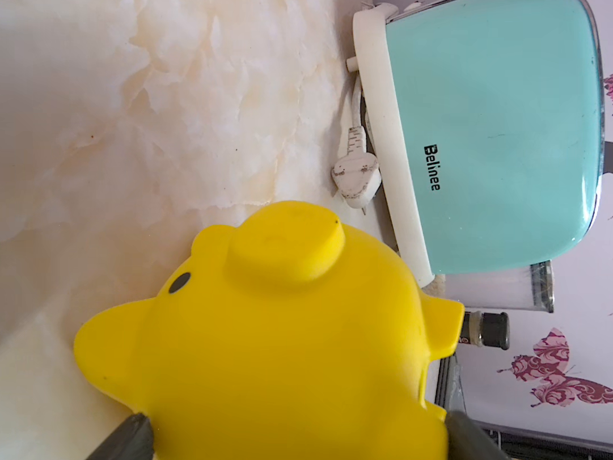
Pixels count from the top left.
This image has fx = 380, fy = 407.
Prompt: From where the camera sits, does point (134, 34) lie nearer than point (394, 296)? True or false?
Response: false

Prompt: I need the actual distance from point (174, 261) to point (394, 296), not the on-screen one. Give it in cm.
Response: ~9.2cm

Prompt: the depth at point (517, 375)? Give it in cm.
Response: ~75.5cm

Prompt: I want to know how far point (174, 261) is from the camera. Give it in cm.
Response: ~15.8cm

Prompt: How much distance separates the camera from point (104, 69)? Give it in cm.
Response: ~13.3cm

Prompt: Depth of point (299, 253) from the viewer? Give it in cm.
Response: ~11.0cm

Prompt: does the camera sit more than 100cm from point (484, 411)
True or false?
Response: false

